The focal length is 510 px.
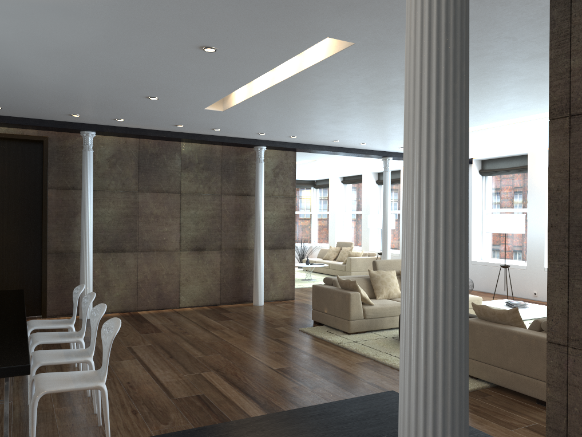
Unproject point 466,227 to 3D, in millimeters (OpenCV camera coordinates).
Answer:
(441, 23, 1273)

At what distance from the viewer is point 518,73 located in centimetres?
489

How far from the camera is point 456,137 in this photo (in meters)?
1.25

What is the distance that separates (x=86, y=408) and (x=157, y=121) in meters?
4.46

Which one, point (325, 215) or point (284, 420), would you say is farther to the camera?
point (325, 215)

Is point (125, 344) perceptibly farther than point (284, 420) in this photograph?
Yes

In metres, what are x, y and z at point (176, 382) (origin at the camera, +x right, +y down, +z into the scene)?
(-1.09, 1.57, 4.84)

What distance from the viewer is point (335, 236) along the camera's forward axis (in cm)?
1665

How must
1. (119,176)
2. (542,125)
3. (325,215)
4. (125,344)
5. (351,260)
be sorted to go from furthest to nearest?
(325,215) → (351,260) → (119,176) → (542,125) → (125,344)

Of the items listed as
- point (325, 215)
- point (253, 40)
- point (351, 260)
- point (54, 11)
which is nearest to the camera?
point (54, 11)

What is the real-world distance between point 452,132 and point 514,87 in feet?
15.6

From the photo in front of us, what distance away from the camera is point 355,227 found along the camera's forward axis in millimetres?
16228

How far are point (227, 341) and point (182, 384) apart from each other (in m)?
1.70

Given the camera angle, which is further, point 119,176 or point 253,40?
point 119,176

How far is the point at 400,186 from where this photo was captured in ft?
47.2

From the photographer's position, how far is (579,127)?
86.0 inches

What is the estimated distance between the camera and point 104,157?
27.1ft

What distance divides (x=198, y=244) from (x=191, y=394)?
185 inches

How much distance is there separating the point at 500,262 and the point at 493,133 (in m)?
4.13

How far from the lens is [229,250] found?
366 inches

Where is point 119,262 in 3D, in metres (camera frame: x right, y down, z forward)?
(-2.82, 0.72, 8.37)

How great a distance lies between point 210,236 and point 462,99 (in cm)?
809

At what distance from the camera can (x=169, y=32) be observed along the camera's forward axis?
3.92 meters
